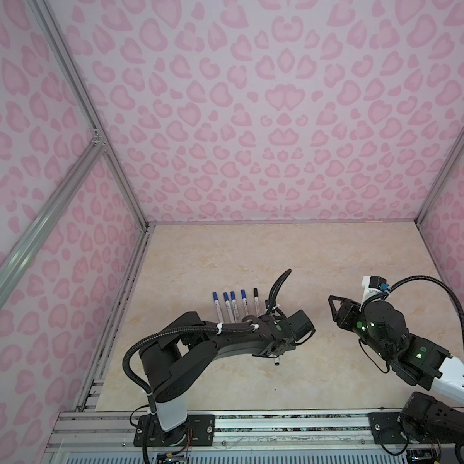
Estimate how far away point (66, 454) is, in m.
0.72
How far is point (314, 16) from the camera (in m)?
0.74
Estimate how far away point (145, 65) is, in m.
0.81
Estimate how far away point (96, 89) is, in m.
0.85
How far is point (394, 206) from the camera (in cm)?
121.2
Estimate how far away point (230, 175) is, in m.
1.09
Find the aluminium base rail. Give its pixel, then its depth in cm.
(296, 428), 76.3 cm
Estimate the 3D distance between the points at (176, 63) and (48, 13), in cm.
30.3
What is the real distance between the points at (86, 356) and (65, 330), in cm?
13.3
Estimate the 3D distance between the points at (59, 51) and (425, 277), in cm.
107.1
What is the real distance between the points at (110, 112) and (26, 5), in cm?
28.1
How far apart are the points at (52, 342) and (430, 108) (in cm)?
128.7
